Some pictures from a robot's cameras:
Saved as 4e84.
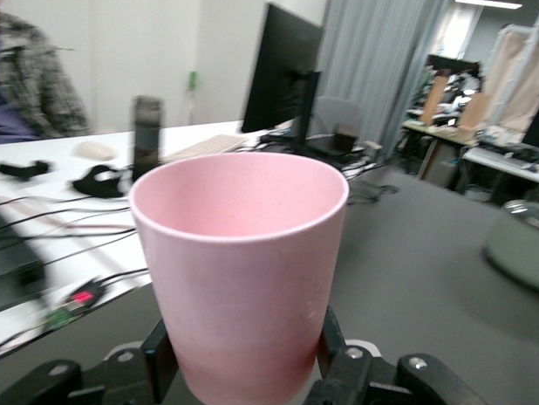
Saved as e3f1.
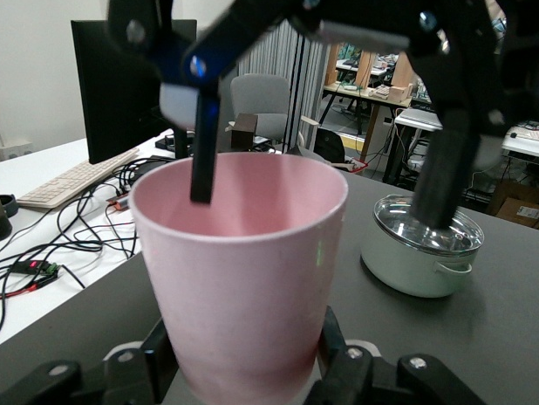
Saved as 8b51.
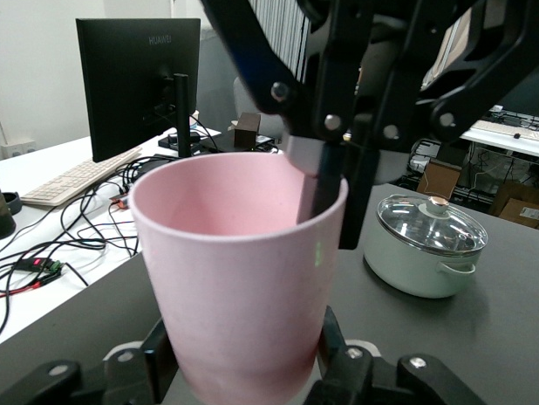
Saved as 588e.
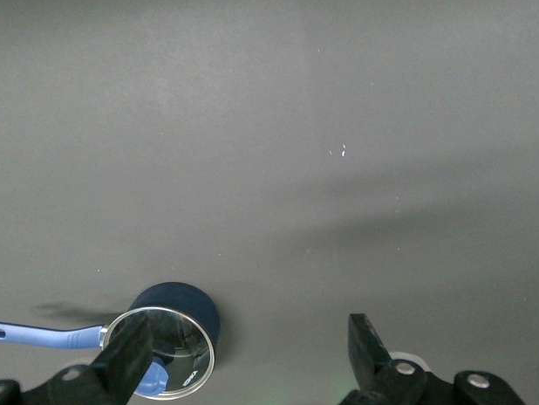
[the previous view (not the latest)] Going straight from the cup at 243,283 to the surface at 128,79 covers 90 centimeters.
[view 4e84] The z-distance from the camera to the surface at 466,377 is 48 centimeters.
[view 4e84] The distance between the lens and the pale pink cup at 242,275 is 8 centimeters.
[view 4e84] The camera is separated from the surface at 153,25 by 223 centimeters.
